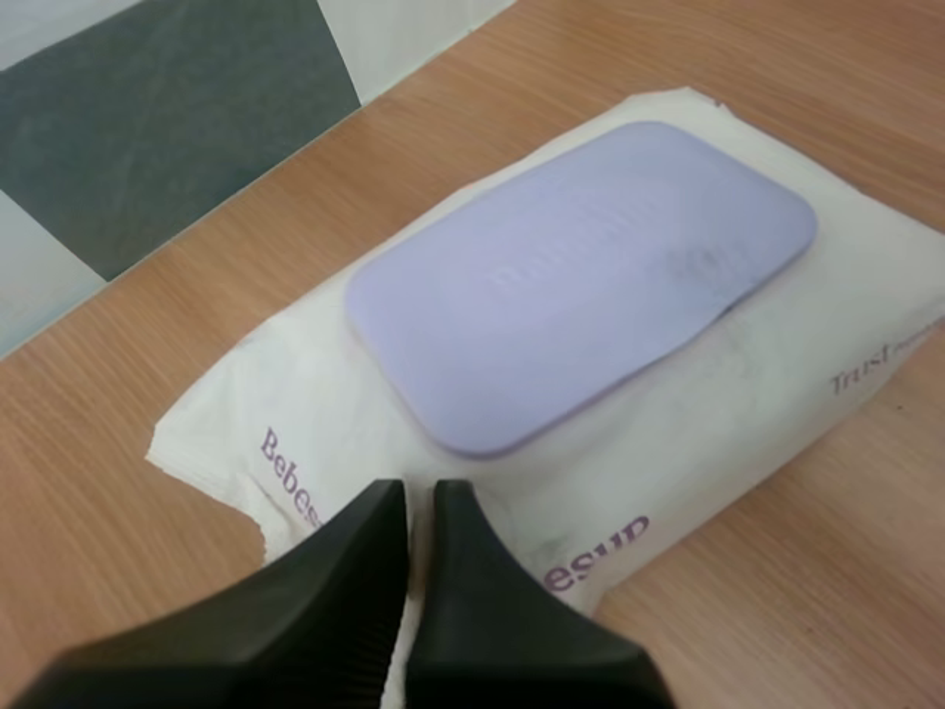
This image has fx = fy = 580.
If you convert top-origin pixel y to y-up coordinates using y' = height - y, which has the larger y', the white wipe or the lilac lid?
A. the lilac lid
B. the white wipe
A
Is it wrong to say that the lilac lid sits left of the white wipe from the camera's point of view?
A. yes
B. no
A
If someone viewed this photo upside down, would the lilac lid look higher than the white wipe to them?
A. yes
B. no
B
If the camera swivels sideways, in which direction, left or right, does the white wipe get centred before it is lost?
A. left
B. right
A
